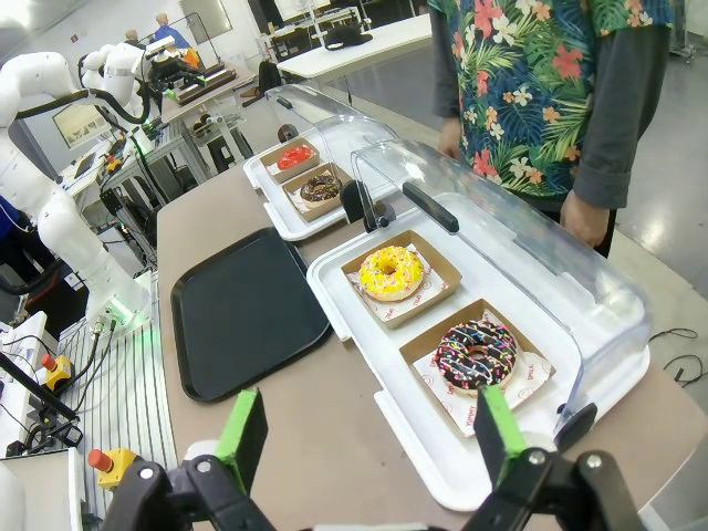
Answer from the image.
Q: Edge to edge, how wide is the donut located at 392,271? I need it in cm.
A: 9.2 centimeters
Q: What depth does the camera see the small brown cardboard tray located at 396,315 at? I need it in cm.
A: 54.5 centimeters
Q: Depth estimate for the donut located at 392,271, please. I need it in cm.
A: 58.6 centimeters
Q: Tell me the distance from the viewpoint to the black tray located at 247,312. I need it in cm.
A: 65.3 centimeters
